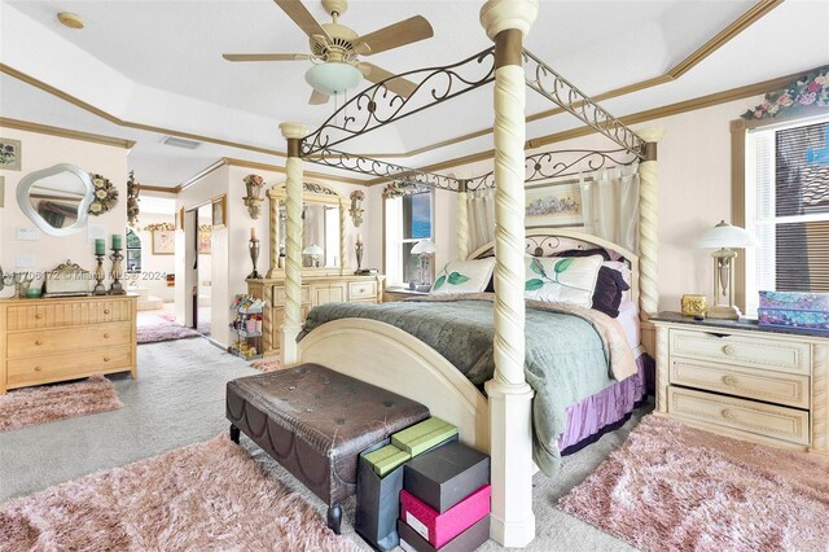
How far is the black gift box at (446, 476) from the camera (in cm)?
147.2
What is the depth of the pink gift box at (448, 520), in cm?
143.0
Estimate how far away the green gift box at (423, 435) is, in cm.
166.2
